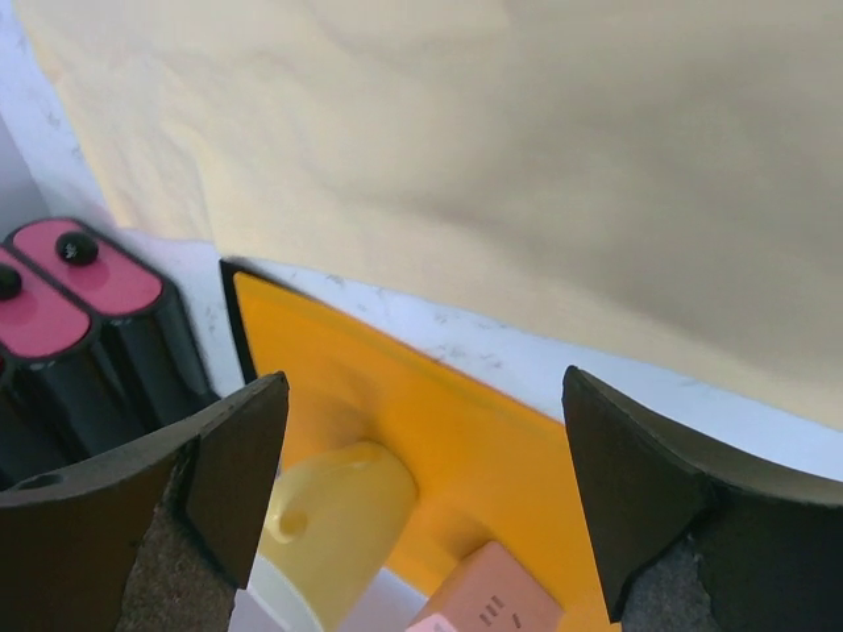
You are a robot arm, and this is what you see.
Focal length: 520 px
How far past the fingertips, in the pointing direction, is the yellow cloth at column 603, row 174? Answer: Approx. 5.6 cm.
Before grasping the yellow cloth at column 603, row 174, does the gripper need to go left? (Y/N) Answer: N
